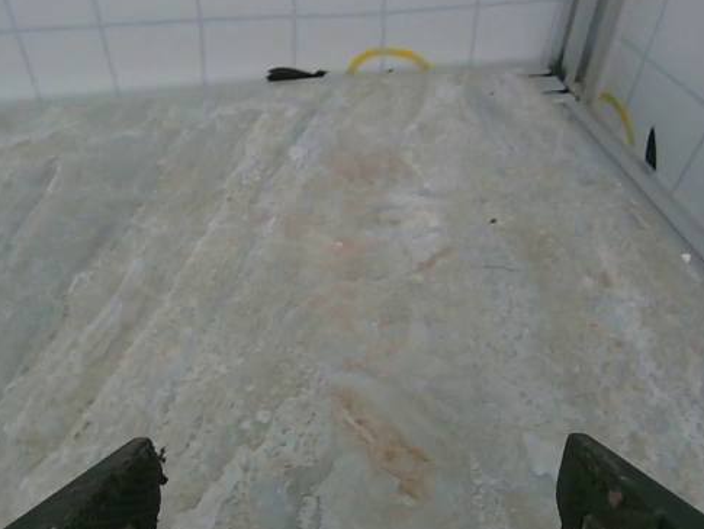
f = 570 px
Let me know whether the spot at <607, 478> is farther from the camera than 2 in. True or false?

True.

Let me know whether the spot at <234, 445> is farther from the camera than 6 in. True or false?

True.

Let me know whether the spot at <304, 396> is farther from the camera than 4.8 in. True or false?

True.

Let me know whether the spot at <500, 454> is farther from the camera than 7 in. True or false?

True.

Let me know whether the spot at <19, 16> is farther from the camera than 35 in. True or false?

False.

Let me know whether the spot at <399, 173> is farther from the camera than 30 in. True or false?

False.

